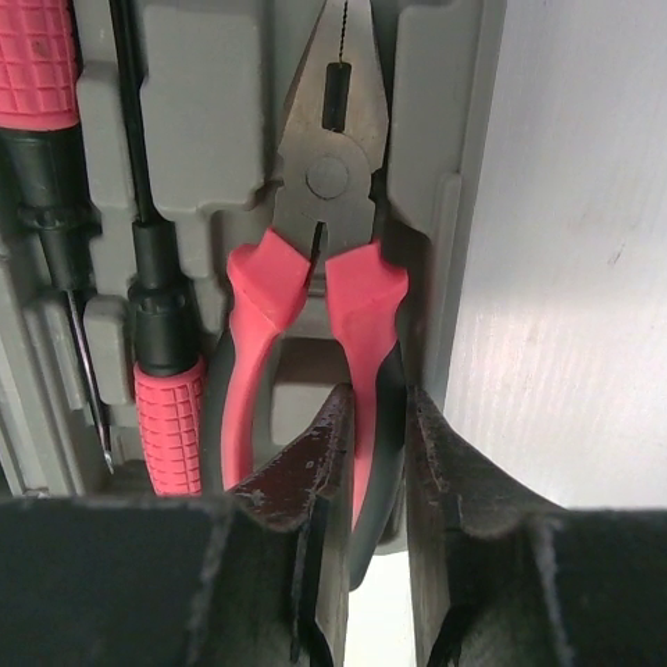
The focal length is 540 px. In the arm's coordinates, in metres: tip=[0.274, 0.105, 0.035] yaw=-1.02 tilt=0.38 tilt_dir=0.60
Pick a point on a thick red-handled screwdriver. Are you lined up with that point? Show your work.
Thick red-handled screwdriver: at (17, 42)
Going straight down, the gripper lands at: (381, 394)
Offset right in the image ≈ -0.075 m
Offset up in the image ≈ 0.085 m
Image right, in the arm's axes = (cos(yaw), sin(yaw)) = (cos(-1.02), sin(-1.02)) = (0.523, -0.852)
Image up, in the arm's axes = (-sin(yaw), cos(yaw)) = (0.852, 0.523)
Move = offset right × image right + offset up × image up = -0.075 × (0.523, -0.852) + 0.085 × (0.852, 0.523) = (0.033, 0.108) m
Target = tip + move = (0.274, 0.105) + (0.033, 0.108) = (0.307, 0.213) m
Distance to move = √(0.033² + 0.108²) = 0.113 m
Lined up (within 0.02 m)? 0.113 ≥ 0.02, so no
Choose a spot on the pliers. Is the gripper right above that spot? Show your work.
Pliers: at (332, 146)
Going straight down, the gripper lands at: (381, 394)
Offset right in the image ≈ -0.011 m
Offset up in the image ≈ 0.064 m
Image right, in the arm's axes = (cos(yaw), sin(yaw)) = (cos(-1.02), sin(-1.02)) = (0.523, -0.852)
Image up, in the arm's axes = (-sin(yaw), cos(yaw)) = (0.852, 0.523)
Move = offset right × image right + offset up × image up = -0.011 × (0.523, -0.852) + 0.064 × (0.852, 0.523) = (0.049, 0.043) m
Target = tip + move = (0.274, 0.105) + (0.049, 0.043) = (0.323, 0.148) m
Distance to move = √(0.049² + 0.043²) = 0.065 m
Lined up (within 0.02 m)? 0.065 ≥ 0.02, so no
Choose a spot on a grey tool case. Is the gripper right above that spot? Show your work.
Grey tool case: at (221, 56)
Going straight down, the gripper lands at: (381, 394)
Offset right in the image ≈ -0.034 m
Offset up in the image ≈ 0.082 m
Image right, in the arm's axes = (cos(yaw), sin(yaw)) = (cos(-1.02), sin(-1.02)) = (0.523, -0.852)
Image up, in the arm's axes = (-sin(yaw), cos(yaw)) = (0.852, 0.523)
Move = offset right × image right + offset up × image up = -0.034 × (0.523, -0.852) + 0.082 × (0.852, 0.523) = (0.052, 0.072) m
Target = tip + move = (0.274, 0.105) + (0.052, 0.072) = (0.326, 0.177) m
Distance to move = √(0.052² + 0.072²) = 0.089 m
Lined up (within 0.02 m)? 0.089 ≥ 0.02, so no
